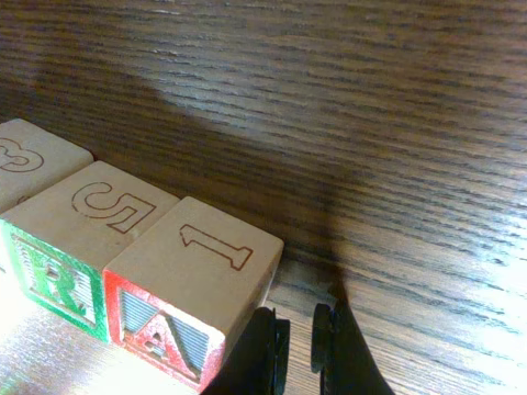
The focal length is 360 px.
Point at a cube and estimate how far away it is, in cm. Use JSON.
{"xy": [188, 280], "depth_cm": 7.5}
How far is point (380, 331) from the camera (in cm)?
9.5
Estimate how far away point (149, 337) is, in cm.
7.9
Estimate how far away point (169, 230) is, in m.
0.085
